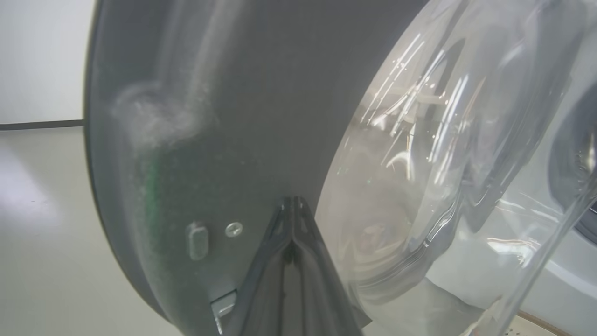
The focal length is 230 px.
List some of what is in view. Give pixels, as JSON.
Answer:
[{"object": "washing machine door", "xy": [186, 140]}]

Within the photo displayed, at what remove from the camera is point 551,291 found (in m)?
0.372
